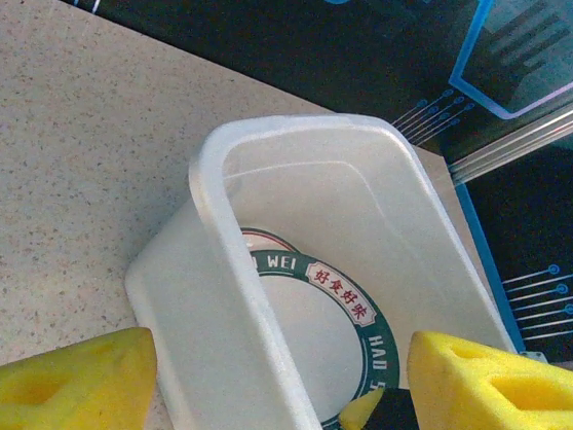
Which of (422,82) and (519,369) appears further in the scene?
(422,82)

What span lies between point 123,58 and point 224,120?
0.128 m

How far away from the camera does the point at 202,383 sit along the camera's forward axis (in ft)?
0.821

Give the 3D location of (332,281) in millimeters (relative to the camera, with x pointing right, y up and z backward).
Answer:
(44, -65, -394)

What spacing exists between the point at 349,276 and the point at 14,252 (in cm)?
29.1

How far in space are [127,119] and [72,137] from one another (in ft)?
0.198

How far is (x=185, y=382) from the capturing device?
270 mm

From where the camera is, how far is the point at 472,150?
853mm

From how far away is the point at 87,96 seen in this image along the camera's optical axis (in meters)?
0.369

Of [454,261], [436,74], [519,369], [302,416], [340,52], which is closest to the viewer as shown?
[519,369]

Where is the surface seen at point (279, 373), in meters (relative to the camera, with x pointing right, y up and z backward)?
(-0.003, -0.070, -0.179)

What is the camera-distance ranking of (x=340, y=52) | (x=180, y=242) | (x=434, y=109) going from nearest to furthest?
(x=180, y=242) → (x=340, y=52) → (x=434, y=109)

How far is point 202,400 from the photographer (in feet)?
0.838

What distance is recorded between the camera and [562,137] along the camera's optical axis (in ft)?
2.520

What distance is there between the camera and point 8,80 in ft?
1.069

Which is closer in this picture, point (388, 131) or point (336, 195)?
point (388, 131)

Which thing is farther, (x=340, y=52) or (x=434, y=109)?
(x=434, y=109)

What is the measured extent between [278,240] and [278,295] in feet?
0.204

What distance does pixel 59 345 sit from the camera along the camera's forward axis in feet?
0.915

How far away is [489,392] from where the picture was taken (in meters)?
0.065

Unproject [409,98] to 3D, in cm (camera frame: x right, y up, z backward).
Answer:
(20.0, 19.0, -65.2)

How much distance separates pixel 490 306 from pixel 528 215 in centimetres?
57.4
